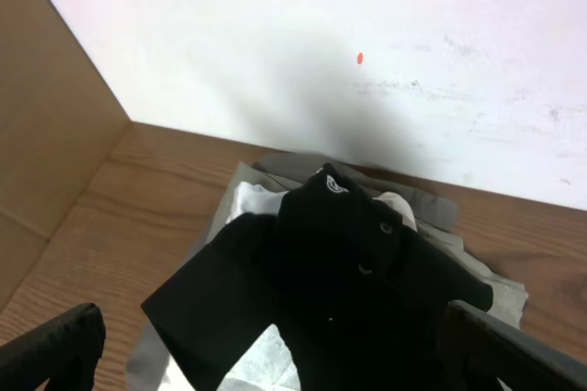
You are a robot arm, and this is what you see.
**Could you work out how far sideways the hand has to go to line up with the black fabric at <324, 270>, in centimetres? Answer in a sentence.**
I need to move sideways to line up with the black fabric at <324, 270>, and the move is 4 cm right.

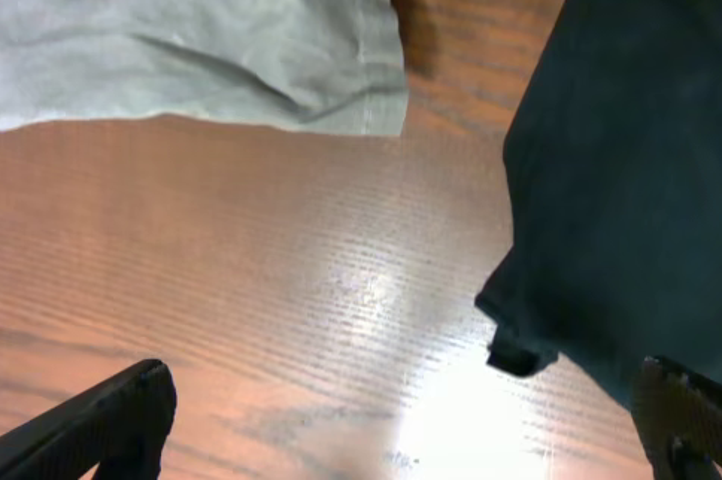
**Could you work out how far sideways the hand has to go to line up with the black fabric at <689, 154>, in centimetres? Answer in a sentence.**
I need to move sideways to line up with the black fabric, and the move is 15 cm right.

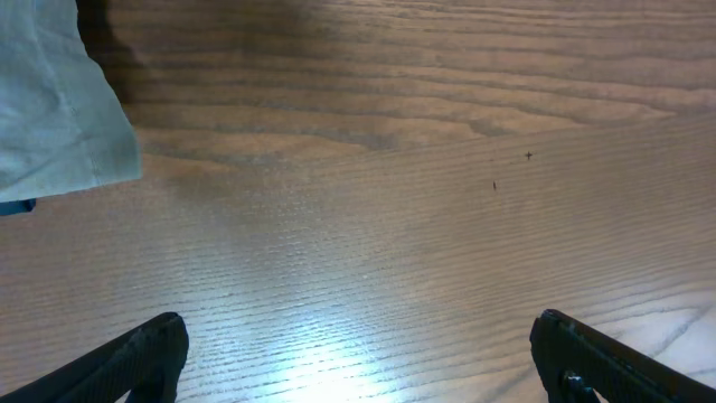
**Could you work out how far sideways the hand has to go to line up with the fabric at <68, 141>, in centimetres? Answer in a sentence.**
I need to move sideways to line up with the fabric at <68, 141>, and the move is 11 cm left.

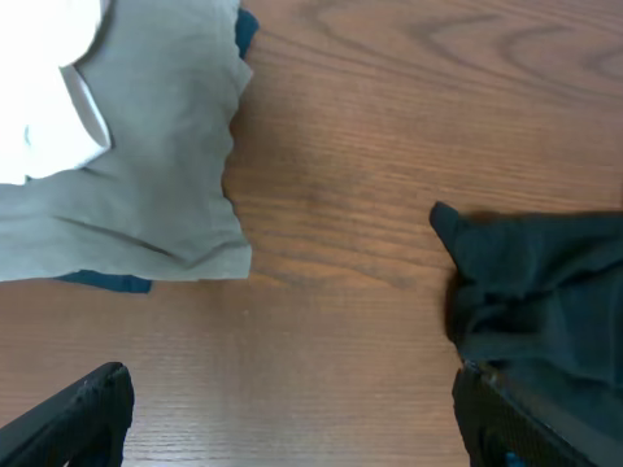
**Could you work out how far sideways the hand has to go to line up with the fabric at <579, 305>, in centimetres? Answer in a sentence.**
I need to move sideways to line up with the fabric at <579, 305>, and the move is 24 cm right.

